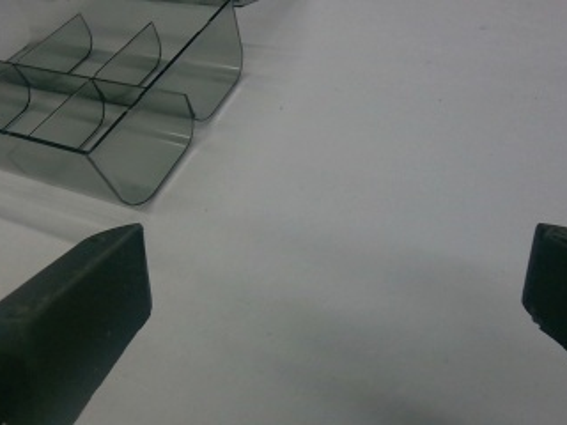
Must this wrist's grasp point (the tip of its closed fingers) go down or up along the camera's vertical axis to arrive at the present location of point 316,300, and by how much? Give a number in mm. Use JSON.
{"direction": "down", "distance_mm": 26}

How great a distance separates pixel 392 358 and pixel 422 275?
36mm

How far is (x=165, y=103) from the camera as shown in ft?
0.596

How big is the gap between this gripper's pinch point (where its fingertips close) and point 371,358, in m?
0.051

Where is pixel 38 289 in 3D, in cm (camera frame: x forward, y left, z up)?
(6.2, 3.9, -1.2)

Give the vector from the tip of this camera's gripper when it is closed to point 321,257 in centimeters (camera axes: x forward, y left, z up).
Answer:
(4.8, -0.3, -1.0)

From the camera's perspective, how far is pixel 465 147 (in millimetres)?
186

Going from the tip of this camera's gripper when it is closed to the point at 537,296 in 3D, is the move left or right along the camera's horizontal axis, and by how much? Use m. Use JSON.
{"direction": "right", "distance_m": 0.043}

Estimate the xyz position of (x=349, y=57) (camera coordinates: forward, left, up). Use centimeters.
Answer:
(24.0, -4.2, 9.7)

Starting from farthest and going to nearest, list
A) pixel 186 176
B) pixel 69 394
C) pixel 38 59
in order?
pixel 38 59 → pixel 186 176 → pixel 69 394

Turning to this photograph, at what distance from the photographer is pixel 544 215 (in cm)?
15.9

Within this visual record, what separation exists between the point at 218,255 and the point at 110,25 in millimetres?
195

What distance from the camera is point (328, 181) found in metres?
0.183

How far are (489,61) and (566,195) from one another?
0.102m

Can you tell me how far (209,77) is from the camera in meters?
0.208

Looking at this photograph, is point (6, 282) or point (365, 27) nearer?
point (6, 282)

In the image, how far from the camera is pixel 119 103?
8.81 inches

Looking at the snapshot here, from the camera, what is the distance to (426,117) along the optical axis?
201 millimetres

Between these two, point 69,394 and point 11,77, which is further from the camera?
point 11,77

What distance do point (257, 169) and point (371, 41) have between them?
126 millimetres

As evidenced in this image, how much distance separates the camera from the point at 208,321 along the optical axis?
148mm

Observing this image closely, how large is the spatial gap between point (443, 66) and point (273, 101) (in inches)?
4.09

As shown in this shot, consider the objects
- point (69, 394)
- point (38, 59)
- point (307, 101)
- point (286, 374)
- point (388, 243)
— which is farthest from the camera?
point (38, 59)

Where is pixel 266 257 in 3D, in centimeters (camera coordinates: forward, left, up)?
(16.2, 0.7, -1.9)

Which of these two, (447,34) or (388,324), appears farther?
(447,34)

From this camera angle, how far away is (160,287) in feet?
0.524
